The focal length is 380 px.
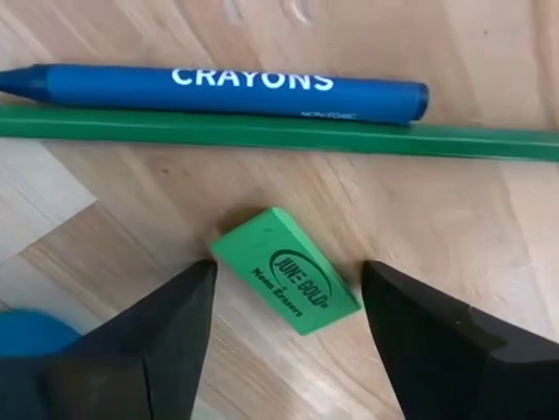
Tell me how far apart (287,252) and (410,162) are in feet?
0.12

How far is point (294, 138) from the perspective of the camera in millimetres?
77

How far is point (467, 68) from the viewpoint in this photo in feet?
0.25

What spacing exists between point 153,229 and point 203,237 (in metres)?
0.01

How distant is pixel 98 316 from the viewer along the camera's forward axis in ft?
0.35

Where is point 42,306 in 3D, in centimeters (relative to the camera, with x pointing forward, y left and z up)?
(10.1, 6.6, -2.7)

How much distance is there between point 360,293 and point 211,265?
4.3 cm

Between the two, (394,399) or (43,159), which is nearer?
(43,159)

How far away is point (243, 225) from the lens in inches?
3.51

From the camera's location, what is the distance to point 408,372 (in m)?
0.08

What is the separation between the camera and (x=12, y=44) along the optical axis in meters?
0.07

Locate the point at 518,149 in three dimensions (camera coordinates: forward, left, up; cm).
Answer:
(8.3, -5.1, 1.3)

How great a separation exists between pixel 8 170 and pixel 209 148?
0.145ft

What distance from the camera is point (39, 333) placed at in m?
0.10

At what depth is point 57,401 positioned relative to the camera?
0.04 meters

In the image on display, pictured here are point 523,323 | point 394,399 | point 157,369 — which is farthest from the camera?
point 394,399

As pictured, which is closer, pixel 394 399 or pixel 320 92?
pixel 320 92

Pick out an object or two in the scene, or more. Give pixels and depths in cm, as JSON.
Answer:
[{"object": "small green block eraser", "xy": [283, 286], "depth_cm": 10.1}, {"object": "wooden worktop", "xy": [529, 268], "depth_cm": 10.8}]
